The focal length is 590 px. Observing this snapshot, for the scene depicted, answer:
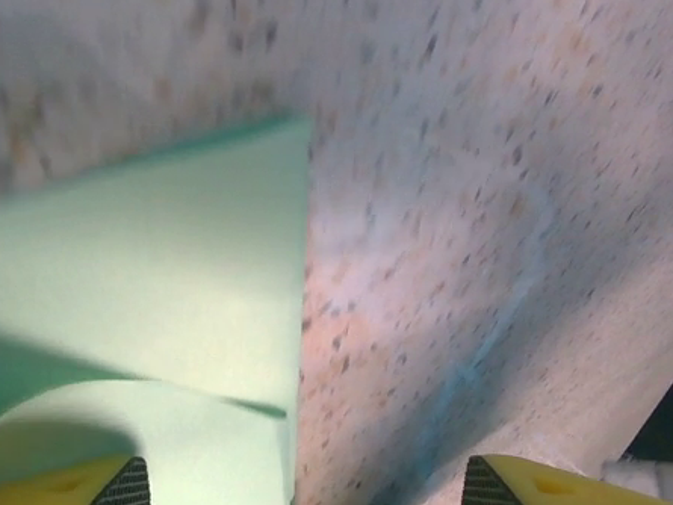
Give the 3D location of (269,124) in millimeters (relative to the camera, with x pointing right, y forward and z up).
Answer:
(-9, 76, 17)

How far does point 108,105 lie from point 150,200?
1.3 centimetres

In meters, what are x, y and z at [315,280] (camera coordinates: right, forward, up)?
(-0.004, 0.100, -0.005)

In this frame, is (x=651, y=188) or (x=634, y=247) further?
(x=634, y=247)

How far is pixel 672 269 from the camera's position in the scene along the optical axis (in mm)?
297

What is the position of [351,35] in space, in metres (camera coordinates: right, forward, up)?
(0.002, 0.078, 0.028)

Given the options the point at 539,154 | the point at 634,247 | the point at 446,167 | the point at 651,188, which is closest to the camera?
the point at 446,167

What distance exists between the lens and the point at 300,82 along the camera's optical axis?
76 mm

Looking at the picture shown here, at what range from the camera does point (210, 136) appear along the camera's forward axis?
0.232 ft

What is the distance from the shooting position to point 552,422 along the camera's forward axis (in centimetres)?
29.4

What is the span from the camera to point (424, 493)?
0.210 m

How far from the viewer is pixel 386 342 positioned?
12.9 cm

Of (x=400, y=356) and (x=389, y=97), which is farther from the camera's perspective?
(x=400, y=356)

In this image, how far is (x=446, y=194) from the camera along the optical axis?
11.5cm

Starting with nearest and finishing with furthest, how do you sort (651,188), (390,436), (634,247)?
(390,436)
(651,188)
(634,247)

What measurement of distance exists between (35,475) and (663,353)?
439 millimetres

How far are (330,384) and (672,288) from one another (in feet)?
0.873

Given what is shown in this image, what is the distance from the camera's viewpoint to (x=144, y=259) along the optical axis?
2.87 inches

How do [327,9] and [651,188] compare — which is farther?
[651,188]

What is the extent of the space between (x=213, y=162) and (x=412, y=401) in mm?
104

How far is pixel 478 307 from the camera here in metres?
0.155

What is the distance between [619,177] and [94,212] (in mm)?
157

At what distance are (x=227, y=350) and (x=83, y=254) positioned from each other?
3.3 centimetres
